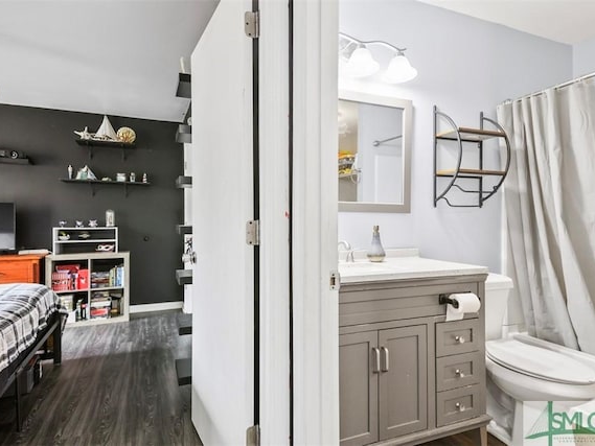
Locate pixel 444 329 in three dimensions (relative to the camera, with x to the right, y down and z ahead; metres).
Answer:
(0.65, 0.47, 1.62)

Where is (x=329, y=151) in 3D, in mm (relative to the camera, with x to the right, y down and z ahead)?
(102, -223, 1153)

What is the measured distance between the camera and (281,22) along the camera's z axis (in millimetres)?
1183

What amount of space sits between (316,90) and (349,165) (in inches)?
39.8

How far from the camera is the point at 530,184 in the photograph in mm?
2403

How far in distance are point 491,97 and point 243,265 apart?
2.24 m

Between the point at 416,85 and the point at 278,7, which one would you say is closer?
the point at 278,7

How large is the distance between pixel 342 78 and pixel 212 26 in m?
0.81

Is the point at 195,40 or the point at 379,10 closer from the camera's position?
the point at 379,10

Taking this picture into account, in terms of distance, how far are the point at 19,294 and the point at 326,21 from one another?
235 centimetres

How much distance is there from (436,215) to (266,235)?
1.51 m

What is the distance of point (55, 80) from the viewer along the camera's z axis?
328 cm

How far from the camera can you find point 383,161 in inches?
86.1

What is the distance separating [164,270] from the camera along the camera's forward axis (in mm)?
4579

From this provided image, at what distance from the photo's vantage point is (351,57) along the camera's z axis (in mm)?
2052

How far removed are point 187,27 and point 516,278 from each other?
277 cm

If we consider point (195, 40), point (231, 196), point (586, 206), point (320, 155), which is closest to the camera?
point (320, 155)

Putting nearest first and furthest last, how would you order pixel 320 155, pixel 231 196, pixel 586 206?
pixel 320 155 → pixel 231 196 → pixel 586 206

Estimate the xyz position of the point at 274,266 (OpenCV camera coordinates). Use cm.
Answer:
(-8, 14, 120)

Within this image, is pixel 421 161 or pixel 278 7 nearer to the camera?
pixel 278 7

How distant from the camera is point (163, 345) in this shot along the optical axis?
10.7 feet

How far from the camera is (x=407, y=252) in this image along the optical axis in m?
2.23

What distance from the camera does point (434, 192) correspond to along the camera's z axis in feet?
7.63
